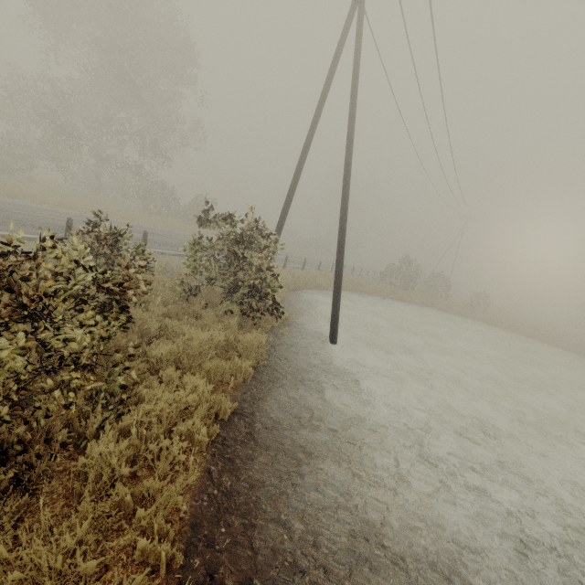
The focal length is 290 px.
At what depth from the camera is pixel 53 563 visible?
1884 millimetres

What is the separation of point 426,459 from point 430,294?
105ft

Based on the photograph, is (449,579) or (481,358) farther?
(481,358)

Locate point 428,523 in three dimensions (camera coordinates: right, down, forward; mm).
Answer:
(1836, 3122, 3957)

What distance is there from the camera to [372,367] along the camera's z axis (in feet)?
28.7

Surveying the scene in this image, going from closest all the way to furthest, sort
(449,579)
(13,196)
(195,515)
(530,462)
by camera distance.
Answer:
1. (195,515)
2. (449,579)
3. (530,462)
4. (13,196)

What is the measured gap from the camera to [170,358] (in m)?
5.18

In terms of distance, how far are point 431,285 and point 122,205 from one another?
3306 centimetres

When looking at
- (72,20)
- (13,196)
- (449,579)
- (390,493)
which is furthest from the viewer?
(72,20)

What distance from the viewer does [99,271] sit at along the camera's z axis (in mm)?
2914

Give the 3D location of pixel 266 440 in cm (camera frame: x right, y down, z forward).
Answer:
(-40, 224, 445)

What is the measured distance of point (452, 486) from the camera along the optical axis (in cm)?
484

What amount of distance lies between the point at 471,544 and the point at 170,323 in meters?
6.41

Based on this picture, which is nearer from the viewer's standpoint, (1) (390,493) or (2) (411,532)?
(2) (411,532)

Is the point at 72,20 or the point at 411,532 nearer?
the point at 411,532

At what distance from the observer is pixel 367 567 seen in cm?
313

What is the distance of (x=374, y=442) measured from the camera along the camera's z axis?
17.3ft

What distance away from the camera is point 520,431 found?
7.85 meters

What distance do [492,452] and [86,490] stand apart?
7.37 metres

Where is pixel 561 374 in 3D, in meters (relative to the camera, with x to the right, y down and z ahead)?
(15.59, 4.74, 16.94)

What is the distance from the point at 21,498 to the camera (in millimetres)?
2719
